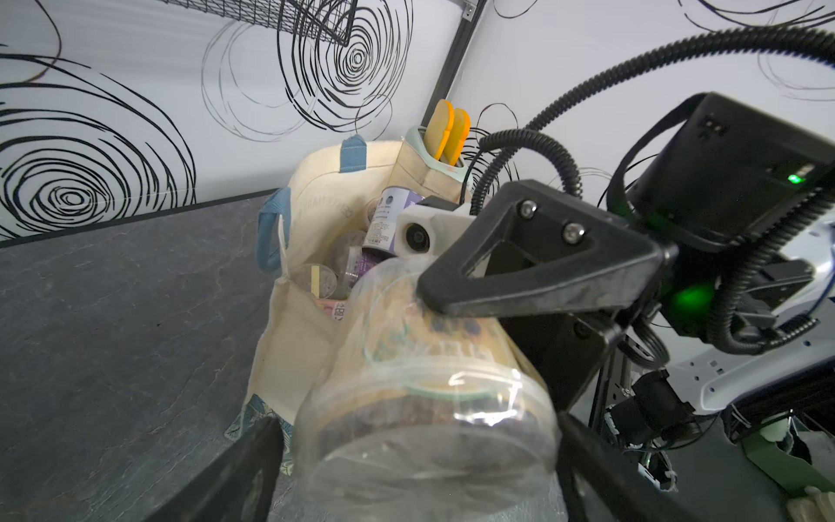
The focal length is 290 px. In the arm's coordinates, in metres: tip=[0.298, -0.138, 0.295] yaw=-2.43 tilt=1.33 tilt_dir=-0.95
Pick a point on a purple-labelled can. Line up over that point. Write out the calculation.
Purple-labelled can: pixel (398, 198)
Spot straight below the gripper: (415, 429)
Error right in the image ≈ 0.012 m, ignoring height (the point only appears left of the landing spot because of the viewpoint)
Error up in the image ≈ 0.287 m
Image right, in the arm's axes = (cos(yaw), sin(yaw)) = (cos(-2.43), sin(-2.43)) = (-0.757, -0.653)
Image up, in the arm's axes = (-sin(yaw), cos(yaw)) = (0.653, -0.757)
Move = error right × image right + error up × image up = 0.012 × (-0.757, -0.653) + 0.287 × (0.653, -0.757) = (0.178, -0.225) m
New position = tip + move = (0.298, -0.138) + (0.178, -0.225) = (0.476, -0.363) m
Distance to move = √(0.178² + (-0.225)²) = 0.287 m
Lined up before moving (within 0.02 m)? 0.287 ≥ 0.02, so no
